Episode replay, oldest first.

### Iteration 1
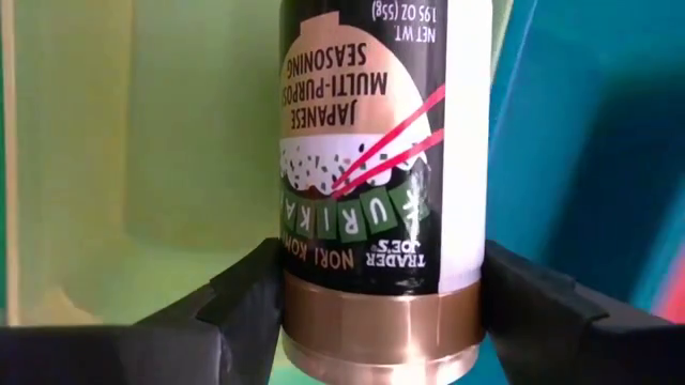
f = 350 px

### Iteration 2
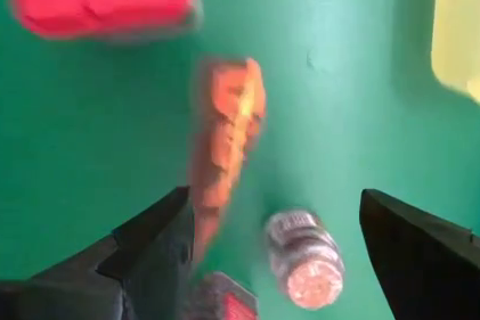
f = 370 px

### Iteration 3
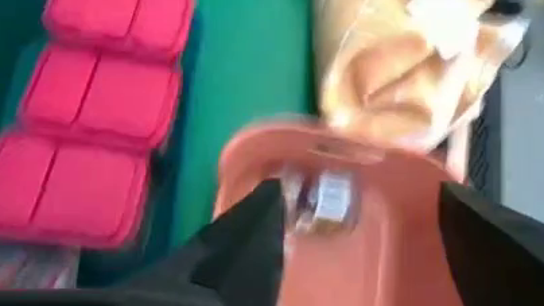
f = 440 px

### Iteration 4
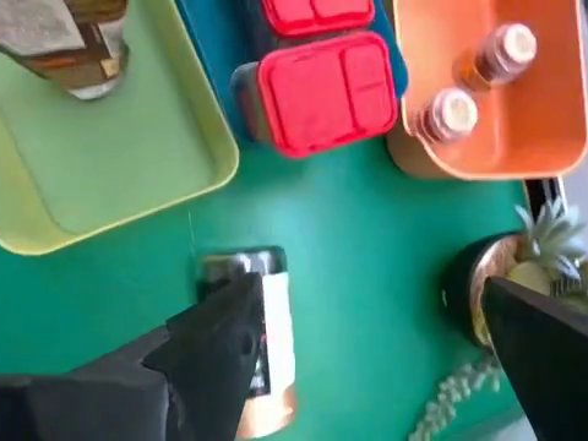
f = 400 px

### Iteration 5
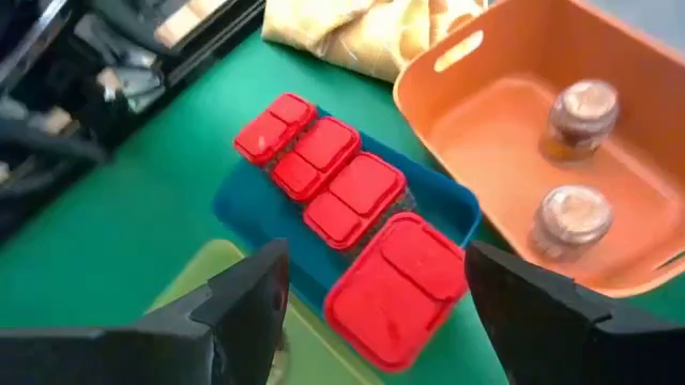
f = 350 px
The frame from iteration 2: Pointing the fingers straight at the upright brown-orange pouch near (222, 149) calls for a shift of 0.019m left and 0.005m up.
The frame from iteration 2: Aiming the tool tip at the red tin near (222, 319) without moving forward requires 0.024m left and 0.123m down.
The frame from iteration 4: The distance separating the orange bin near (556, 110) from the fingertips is 0.297m.
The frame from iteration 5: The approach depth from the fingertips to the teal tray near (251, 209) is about 0.204m.
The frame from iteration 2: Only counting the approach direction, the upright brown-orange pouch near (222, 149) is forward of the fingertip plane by 0.030m.
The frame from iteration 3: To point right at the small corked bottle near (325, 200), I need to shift 0.010m left and 0.078m down.
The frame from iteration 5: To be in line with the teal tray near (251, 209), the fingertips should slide 0.101m left.
